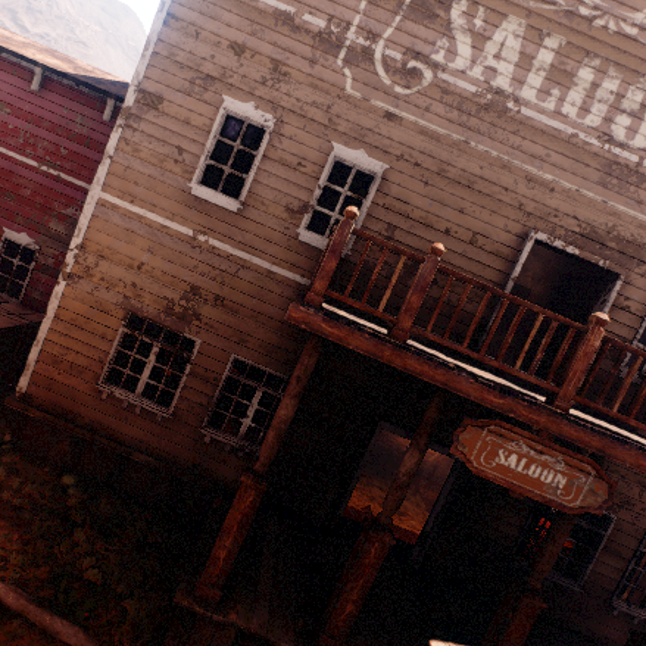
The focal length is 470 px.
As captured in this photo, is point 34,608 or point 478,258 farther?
point 478,258

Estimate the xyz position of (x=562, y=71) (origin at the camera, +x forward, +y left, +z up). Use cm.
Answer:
(799, -390, 414)

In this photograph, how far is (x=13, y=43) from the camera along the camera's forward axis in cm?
1074

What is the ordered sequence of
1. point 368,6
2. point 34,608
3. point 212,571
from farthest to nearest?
point 368,6 > point 212,571 > point 34,608

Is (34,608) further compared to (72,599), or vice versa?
(72,599)

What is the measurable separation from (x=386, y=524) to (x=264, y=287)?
4240mm

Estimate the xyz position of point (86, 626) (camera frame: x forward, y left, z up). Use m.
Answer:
(5.79, 3.00, -3.82)

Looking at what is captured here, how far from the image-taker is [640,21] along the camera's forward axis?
7.95 m

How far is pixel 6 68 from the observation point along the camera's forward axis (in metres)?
10.2

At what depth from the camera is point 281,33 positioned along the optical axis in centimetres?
770

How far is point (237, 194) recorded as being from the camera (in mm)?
8551

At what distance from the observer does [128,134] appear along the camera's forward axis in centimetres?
776

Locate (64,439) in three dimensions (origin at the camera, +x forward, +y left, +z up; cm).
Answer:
(840, 480, -214)

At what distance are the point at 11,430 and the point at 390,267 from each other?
8028mm

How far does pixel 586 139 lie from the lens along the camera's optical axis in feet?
26.6

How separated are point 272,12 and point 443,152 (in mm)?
3648

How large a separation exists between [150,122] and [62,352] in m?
4.31

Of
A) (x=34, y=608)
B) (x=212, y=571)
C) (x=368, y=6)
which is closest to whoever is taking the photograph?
(x=34, y=608)

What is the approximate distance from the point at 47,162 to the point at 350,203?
1201 centimetres

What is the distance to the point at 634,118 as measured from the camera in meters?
8.12

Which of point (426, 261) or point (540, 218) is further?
point (540, 218)

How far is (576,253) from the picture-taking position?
8.18 meters

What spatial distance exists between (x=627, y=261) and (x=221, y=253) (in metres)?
6.91
